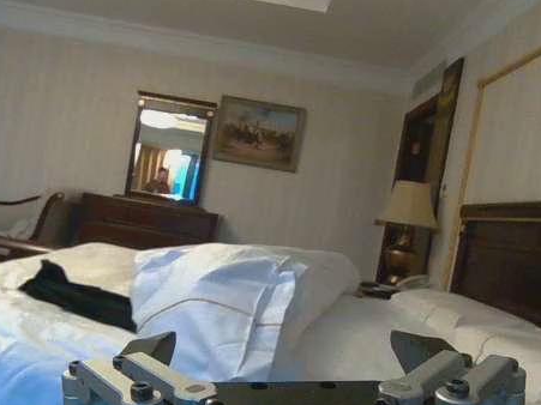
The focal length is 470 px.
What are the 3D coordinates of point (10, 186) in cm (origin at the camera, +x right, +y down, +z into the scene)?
(-242.2, -15.1, 434.3)

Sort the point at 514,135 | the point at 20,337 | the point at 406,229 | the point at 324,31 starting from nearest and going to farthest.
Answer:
the point at 20,337, the point at 514,135, the point at 406,229, the point at 324,31

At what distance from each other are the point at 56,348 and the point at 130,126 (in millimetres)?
3763

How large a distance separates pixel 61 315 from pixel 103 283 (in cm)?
40.6

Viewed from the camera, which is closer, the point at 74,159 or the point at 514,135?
the point at 514,135

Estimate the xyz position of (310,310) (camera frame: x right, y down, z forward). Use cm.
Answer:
(12.4, 34.2, 147.8)

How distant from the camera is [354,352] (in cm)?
136.8

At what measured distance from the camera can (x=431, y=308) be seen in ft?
6.825

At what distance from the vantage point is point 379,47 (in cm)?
406.5

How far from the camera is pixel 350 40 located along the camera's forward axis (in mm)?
4014

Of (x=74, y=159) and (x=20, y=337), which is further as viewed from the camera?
(x=74, y=159)

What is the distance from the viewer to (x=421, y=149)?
434.1cm

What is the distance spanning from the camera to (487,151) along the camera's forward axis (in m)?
2.752

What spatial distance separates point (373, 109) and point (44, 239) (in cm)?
311.5

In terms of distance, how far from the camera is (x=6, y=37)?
4384mm

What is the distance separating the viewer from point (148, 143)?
439.1 cm

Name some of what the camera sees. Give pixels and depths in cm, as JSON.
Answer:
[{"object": "shirt", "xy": [76, 295], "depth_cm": 116.2}]

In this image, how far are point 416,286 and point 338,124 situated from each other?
6.830 feet
